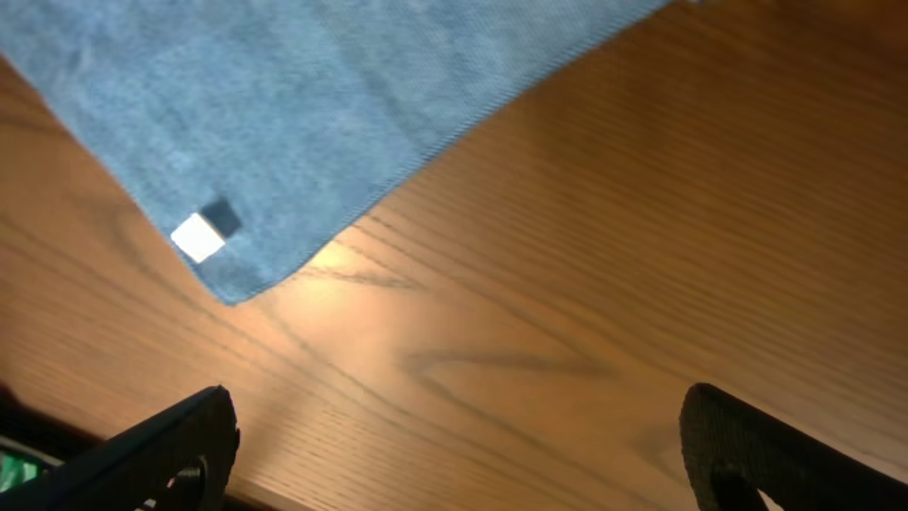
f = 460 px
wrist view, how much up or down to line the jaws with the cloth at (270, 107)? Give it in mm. A correction of 43 millimetres up.
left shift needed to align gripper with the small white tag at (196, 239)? yes
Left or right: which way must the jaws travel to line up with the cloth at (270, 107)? Left for the cloth at (270, 107).
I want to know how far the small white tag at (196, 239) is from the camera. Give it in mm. Somewhere near 247 millimetres.
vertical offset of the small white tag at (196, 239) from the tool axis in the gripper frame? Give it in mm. You'd move 25 millimetres down.
